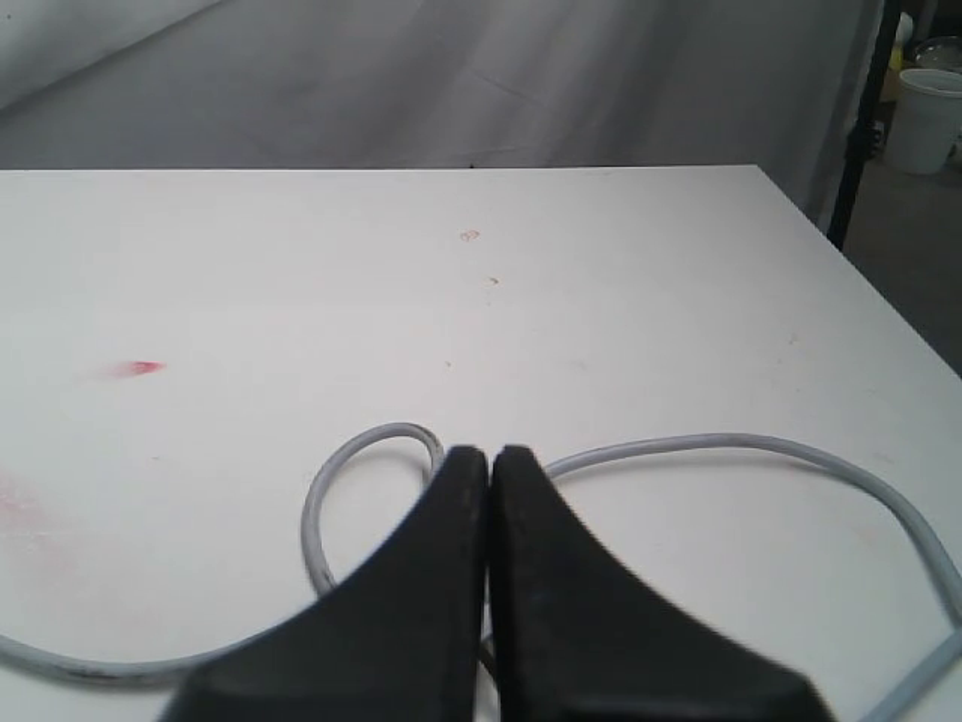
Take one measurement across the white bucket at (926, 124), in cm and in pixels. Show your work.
Actual span ≈ 34.5 cm
Edges: (916, 174), (937, 69)
Span in pixels = √((937 − 916)² + (174 − 69)²) = 107 px
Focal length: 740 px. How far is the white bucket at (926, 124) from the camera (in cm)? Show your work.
Depth = focal length × actual span ÷ span in pixels = 740 × 34.5 ÷ 107 = 238.6 cm
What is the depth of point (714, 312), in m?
0.490
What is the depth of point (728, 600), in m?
0.309
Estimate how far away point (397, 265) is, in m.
0.529
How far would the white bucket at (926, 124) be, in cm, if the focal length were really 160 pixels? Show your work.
Depth = focal length × actual span ÷ span in pixels = 160 × 34.5 ÷ 107 = 51.6 cm
